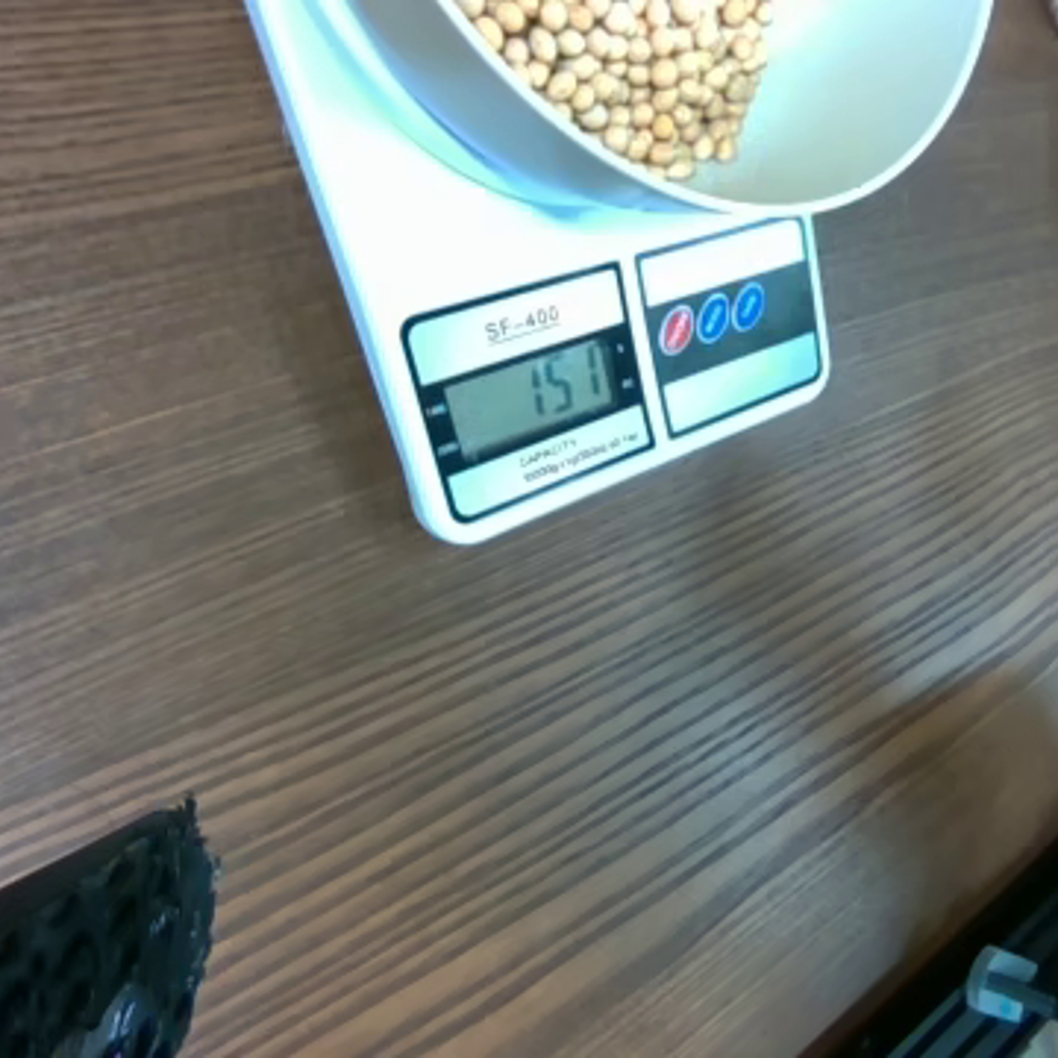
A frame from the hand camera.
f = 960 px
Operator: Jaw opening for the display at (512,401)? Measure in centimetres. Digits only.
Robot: 2
